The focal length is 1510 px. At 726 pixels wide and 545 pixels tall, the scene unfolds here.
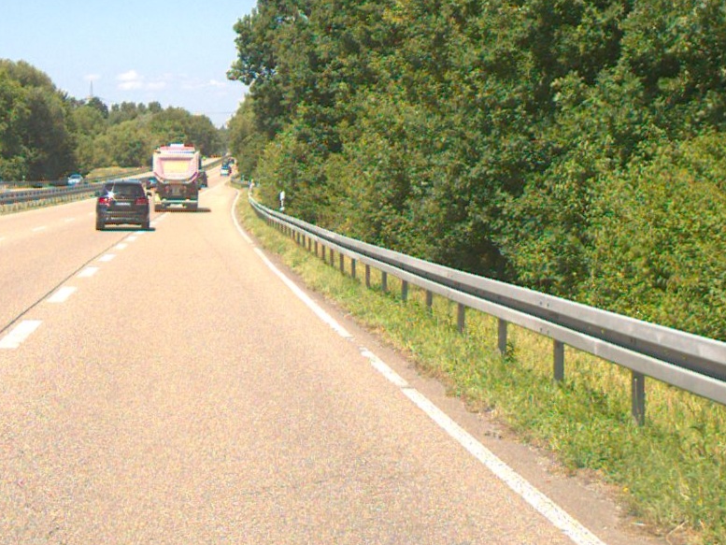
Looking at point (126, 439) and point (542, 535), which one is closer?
point (542, 535)

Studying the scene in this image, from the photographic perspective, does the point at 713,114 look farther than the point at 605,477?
Yes

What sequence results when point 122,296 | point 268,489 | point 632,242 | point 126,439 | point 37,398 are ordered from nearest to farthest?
point 268,489 < point 126,439 < point 37,398 < point 632,242 < point 122,296

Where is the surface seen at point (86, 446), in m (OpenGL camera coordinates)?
(-1.67, -1.01, -9.10)

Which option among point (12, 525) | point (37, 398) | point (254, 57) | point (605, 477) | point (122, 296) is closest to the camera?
point (12, 525)

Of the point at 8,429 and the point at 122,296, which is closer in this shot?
the point at 8,429

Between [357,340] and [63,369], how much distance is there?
3966 mm

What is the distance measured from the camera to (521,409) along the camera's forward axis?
10.3 m

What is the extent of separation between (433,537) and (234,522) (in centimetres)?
92

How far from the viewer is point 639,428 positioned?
868 cm

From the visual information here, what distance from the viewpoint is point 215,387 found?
11.9m

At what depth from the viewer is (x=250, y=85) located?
255ft

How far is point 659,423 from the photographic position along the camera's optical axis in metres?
9.31

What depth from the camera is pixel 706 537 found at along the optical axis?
679 cm

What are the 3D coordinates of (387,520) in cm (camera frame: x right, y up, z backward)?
(11, -112, -729)

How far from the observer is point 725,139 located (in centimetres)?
1553

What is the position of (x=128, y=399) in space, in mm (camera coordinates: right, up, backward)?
(-1757, -906, -11245)

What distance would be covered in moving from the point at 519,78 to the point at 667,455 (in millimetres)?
14916

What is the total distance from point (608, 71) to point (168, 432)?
13202mm

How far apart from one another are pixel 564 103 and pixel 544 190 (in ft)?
6.13

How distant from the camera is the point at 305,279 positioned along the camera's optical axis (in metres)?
25.7

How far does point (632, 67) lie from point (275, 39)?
143ft

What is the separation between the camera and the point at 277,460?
8.83 metres
